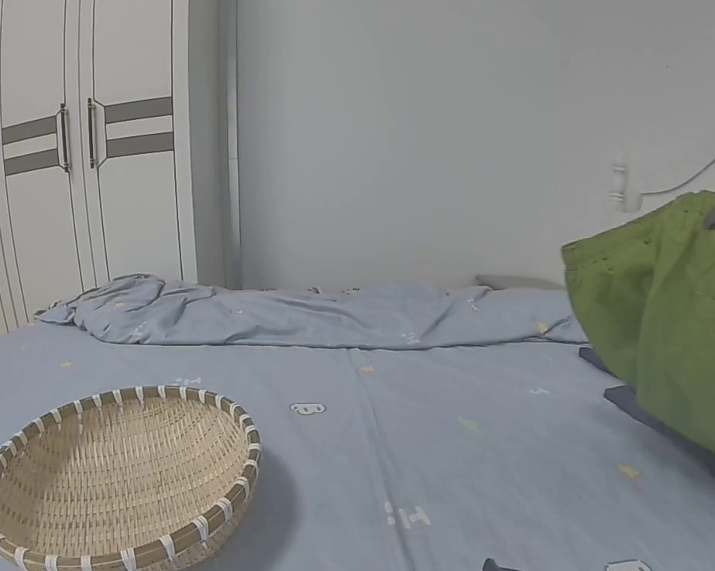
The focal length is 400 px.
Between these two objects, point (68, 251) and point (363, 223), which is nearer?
point (68, 251)

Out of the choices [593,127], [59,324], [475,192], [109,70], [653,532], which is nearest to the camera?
[653,532]

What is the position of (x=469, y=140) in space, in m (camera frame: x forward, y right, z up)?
(1.886, 0.526, 0.686)

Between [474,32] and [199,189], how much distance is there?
4.744ft

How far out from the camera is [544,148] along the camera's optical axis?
6.363 ft

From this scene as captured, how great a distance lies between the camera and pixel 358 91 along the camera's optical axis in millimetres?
1783

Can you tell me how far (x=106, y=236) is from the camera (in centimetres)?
126.1

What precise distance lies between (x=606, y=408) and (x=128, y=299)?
1103 mm

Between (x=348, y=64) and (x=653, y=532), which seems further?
(x=348, y=64)

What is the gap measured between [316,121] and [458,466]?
65.54 inches

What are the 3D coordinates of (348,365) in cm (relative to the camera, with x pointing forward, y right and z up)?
(73.9, -1.6, -14.7)

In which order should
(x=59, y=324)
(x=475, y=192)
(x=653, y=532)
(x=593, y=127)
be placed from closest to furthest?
(x=653, y=532)
(x=59, y=324)
(x=593, y=127)
(x=475, y=192)

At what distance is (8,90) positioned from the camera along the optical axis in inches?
43.26

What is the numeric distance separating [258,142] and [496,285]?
1.225 metres

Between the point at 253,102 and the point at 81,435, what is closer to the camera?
the point at 81,435

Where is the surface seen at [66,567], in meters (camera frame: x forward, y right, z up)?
(0.170, -0.184, -0.172)

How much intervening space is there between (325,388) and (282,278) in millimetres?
1304

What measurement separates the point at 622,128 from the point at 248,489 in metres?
1.778

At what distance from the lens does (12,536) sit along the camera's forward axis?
0.218m

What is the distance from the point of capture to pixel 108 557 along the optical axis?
7.27 inches

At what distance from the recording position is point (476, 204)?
76.90 inches

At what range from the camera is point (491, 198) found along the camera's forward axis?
1957 millimetres

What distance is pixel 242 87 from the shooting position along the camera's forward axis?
170.2 cm
